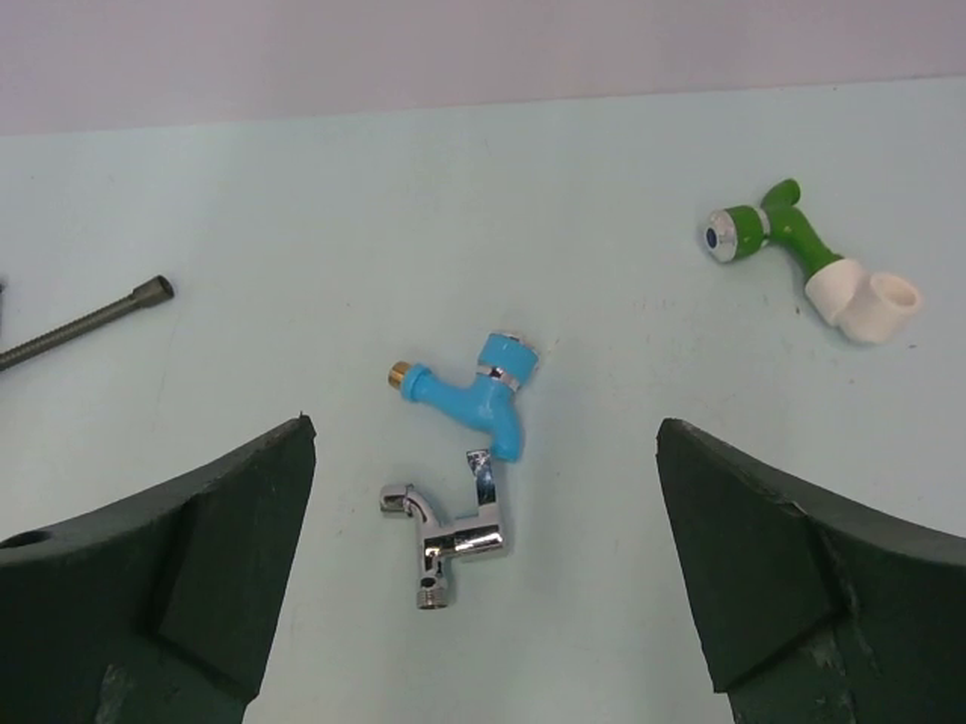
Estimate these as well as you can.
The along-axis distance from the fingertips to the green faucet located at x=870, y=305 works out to 18 centimetres.
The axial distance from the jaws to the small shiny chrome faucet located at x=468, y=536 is 6 centimetres.
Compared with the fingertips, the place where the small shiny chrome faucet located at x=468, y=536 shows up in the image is lower.
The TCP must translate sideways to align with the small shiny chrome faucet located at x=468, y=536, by 1 centimetre to the left.
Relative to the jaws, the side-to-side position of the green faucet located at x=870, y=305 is 24 centimetres to the right.
